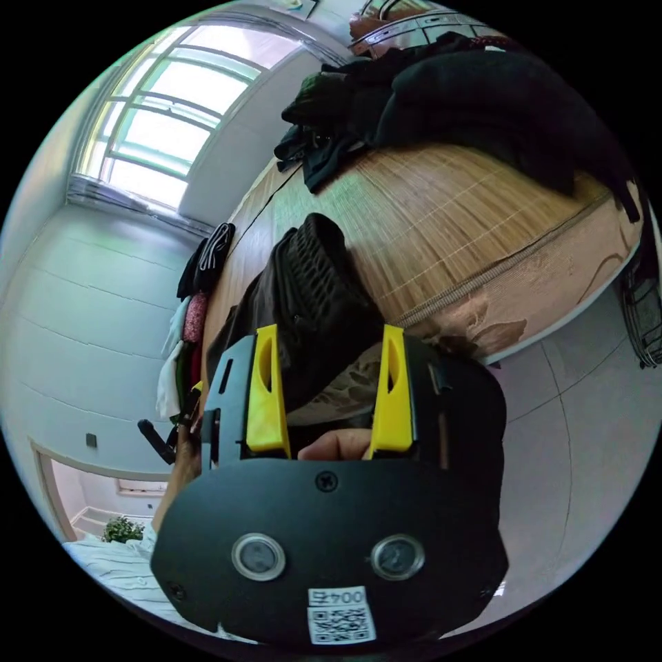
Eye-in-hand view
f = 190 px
Please give distance of the surface at <231, 211> from the surface at <485, 288>. Give it in mm. A rough figure will do. Format: JSON
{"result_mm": 3050}

Find the distance between the surface at <231, 211> and the camera. Give it in mm. A rough figure will do. Format: JSON
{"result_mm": 2135}

The surface at <201, 303> is it farther from camera than the surface at <261, 263>? Format: JSON
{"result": true}

the depth at the surface at <200, 345>? Give it in mm. A rough figure will do. Format: JSON
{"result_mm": 1070}

I'd like the distance from the camera to the surface at <354, 244>. Give it in mm. A rough figure will do. Format: JSON
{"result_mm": 313}

Looking from the camera, how much further away is the surface at <162, 285> than the surface at <485, 288>? Give it in mm. A rough figure will do. Format: JSON
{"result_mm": 1666}

How far is the surface at <261, 263> away from the surface at <354, 244>? Give it in mm. A rough figure will do. Format: JSON
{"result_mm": 400}

